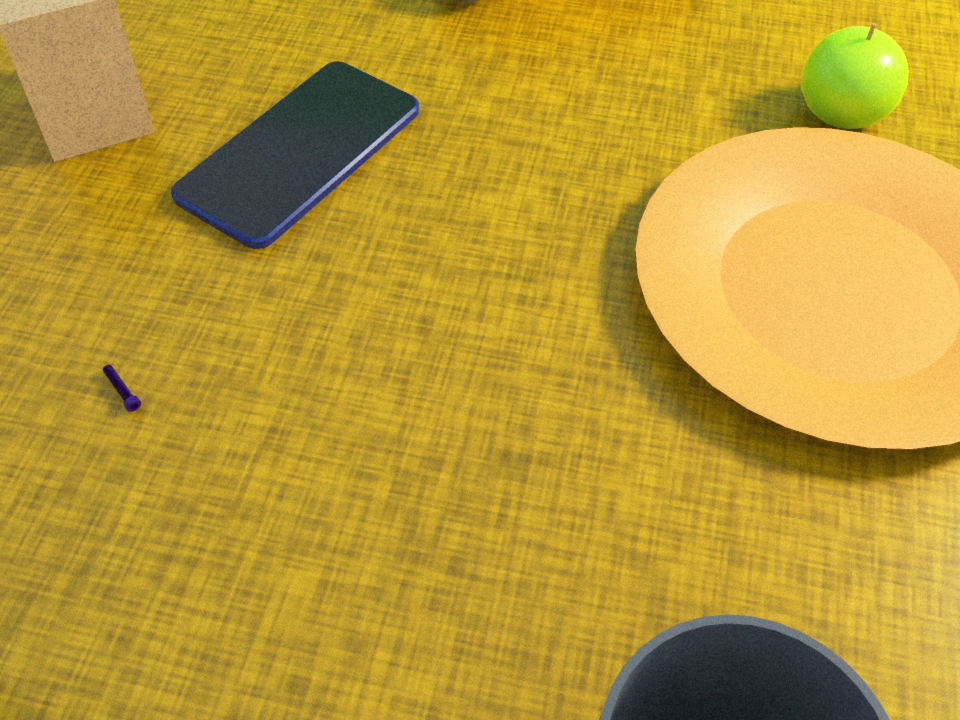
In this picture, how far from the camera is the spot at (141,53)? 669 millimeters
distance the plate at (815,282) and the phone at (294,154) 299 millimeters
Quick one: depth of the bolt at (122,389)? 506 millimeters
